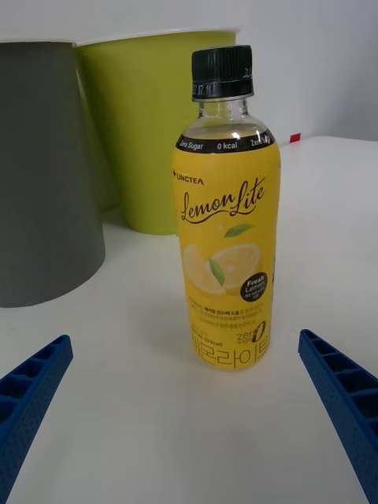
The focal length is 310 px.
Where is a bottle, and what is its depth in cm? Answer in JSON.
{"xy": [227, 227], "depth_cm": 16.8}
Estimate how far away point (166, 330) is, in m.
0.273
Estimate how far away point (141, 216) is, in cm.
42.3
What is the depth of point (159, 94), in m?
0.320
